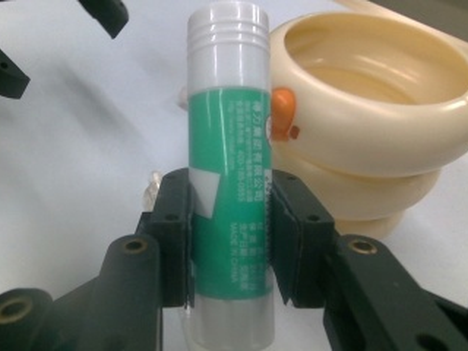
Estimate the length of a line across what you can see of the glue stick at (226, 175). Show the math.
True size ≈ 2.0 cm
Opposite edges: (190, 176), (269, 175)
Size in pixels = √((269 - 190)² + (176 - 175)²) = 79 px
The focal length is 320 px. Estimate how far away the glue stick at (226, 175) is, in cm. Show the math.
Distance = focal length · true size / size in pixels = 320 · 2.0 / 79 = 8.1 cm
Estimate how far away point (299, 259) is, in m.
0.07
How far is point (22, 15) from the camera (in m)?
0.37
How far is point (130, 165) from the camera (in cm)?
22.3
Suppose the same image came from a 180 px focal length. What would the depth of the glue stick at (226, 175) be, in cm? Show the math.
Distance = focal length · true size / size in pixels = 180 · 2.0 / 79 = 4.6 cm
